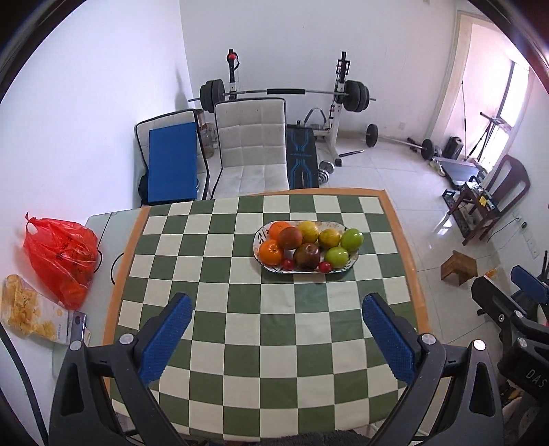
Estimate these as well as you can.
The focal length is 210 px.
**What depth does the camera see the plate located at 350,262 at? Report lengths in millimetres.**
Approximately 517 mm.

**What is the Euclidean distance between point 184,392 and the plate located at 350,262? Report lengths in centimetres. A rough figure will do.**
Approximately 52 cm.

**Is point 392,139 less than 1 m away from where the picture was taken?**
No.

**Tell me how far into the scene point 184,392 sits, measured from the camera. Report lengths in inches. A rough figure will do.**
Approximately 14 in.

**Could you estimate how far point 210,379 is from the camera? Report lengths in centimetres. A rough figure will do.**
Approximately 37 cm.

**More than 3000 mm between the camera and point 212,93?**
No.

